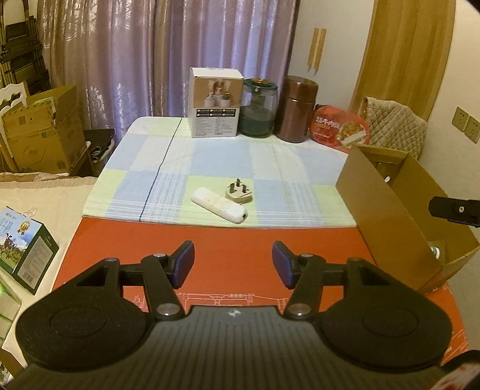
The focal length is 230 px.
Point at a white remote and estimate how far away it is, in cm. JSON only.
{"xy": [220, 209], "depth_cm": 42.0}
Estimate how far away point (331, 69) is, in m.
0.832
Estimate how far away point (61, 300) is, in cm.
5.1
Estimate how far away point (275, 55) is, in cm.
131.8
